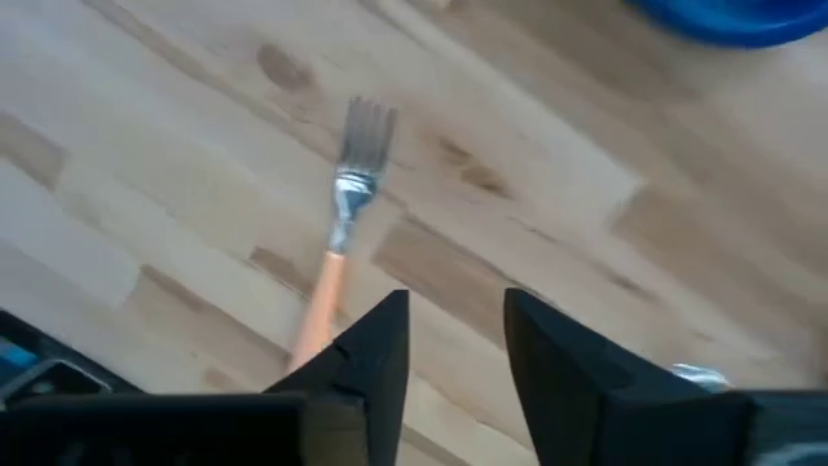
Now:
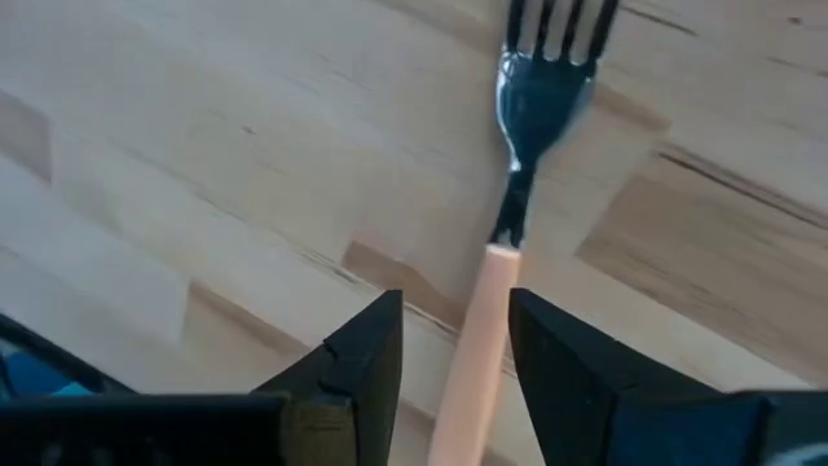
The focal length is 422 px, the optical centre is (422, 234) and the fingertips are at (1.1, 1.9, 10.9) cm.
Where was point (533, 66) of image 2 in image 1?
[353, 174]
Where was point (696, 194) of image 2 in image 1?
[420, 237]
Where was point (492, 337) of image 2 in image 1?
[325, 301]
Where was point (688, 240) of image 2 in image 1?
[419, 257]
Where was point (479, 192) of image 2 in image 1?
[321, 225]
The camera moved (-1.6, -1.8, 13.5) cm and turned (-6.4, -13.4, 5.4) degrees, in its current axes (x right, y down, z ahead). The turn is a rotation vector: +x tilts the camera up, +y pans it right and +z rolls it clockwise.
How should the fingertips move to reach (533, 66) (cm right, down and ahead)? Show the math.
Match in image 1: (353, 174)
Lens distortion: small
With the camera's turn undone = (353, 174) rotated by (6.4, 13.4, -5.4) degrees = (444, 128)
Parallax in x = 444 - 533 = -89 px
Pixels from centre = 444 - 422 = 22 px
Depth = (focal length * move right - pixels from centre * move ahead) / parallax = (422 * (-1.6) - 22 * 13.5) / (-89) = (-675.2 - 297) / (-89) = -972.2 / (-89) = 10.9 cm
Right of the camera = (x - centre x) * depth / focal length = (533 - 422) * 10.9 / 422 = 2.9 cm
Down from the camera = (y - centre y) * depth / focal length = (66 - 234) * 10.9 / 422 = -4.3 cm
Offset = (right, down, depth) - fingertips = (2.9, -4.3, 10.9) - (1.1, 1.9, 10.9) = (1.8, -6.2, 0.0) cm
Between the fingers? no
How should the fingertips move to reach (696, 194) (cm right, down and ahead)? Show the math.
Match in image 1: (420, 237)
Lens distortion: small
With the camera's turn undone = (420, 237) rotated by (6.4, 13.4, -5.4) degrees = (519, 184)
Parallax in x = 519 - 696 = -177 px
Pixels from centre = 519 - 422 = 97 px
Depth = (focal length * move right - pixels from centre * move ahead) / parallax = (422 * (-1.6) - 97 * 13.5) / (-177) = (-675.2 - 1309.5) / (-177) = -1984.7 / (-177) = 11.2 cm
Right of the camera = (x - centre x) * depth / focal length = (696 - 422) * 11.2 / 422 = 7.3 cm
Down from the camera = (y - centre y) * depth / focal length = (194 - 234) * 11.2 / 422 = -1.1 cm
Offset = (right, down, depth) - fingertips = (7.3, -1.1, 11.2) - (1.1, 1.9, 10.9) = (6.2, -3.0, 0.3) cm
Between the fingers? no
